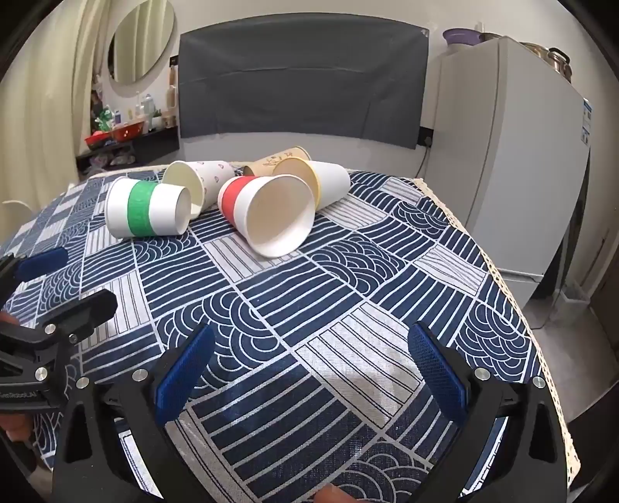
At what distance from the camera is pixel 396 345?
145 millimetres

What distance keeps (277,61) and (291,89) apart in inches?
6.11

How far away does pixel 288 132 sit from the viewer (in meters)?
0.944

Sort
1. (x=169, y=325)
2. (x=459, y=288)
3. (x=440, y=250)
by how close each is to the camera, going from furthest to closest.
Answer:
(x=440, y=250), (x=459, y=288), (x=169, y=325)

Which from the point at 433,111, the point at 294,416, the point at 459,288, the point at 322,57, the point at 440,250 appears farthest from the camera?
the point at 433,111

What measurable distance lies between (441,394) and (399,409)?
51 mm

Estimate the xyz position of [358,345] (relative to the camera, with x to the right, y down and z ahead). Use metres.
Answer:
(0.033, 0.057, 0.146)

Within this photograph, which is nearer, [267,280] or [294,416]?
[294,416]

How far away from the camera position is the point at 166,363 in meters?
0.071

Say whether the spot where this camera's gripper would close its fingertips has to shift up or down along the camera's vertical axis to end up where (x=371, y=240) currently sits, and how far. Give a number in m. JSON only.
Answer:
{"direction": "up", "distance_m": 0.055}

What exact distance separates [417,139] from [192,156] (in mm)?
1099

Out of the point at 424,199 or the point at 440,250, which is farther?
the point at 424,199

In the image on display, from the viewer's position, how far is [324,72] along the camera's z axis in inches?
30.25

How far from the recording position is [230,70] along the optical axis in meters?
0.786

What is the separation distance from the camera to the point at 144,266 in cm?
19.1

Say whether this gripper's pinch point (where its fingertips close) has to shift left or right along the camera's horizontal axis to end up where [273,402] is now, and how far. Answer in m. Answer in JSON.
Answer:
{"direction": "left", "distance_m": 0.020}

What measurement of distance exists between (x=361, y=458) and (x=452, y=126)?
0.962 m

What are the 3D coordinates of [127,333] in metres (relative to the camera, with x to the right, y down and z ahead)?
(-0.134, 0.056, 0.131)

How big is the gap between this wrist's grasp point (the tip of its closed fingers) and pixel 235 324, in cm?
5.8

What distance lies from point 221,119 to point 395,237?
1056 mm

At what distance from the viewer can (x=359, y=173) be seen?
16.70 inches

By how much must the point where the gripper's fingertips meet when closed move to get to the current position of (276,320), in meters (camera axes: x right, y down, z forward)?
(-0.023, 0.007, 0.031)

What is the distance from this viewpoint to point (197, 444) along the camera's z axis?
0.084 metres

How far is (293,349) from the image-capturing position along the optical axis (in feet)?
0.463

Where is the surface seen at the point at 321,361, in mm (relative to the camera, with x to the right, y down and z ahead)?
(8, 63, 135)

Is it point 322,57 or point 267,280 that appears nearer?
point 267,280

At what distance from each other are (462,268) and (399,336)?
0.131 metres
